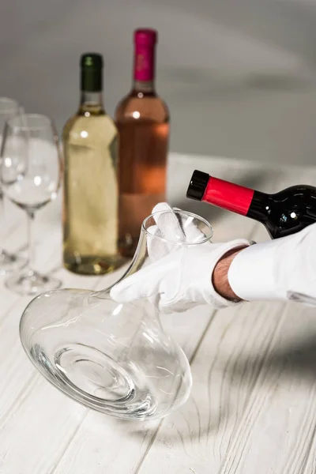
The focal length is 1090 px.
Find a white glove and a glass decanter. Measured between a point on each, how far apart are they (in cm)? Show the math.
White glove: pixel (177, 268), depth ≈ 104.9 cm
Glass decanter: pixel (114, 337), depth ≈ 111.6 cm
Gap in the image plane ≈ 9.6 cm
Depth gap = 111.6 − 104.9 = 6.7 cm
Distance = √(gap in the image plane² + depth gap²) = √(9.6² + 6.7²) = 11.7 cm
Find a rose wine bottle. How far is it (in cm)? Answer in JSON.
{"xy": [141, 144], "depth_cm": 148.7}
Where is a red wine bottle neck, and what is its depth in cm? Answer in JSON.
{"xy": [228, 196], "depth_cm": 112.0}
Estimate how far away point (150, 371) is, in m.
1.104
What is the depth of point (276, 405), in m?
1.149
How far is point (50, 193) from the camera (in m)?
1.398
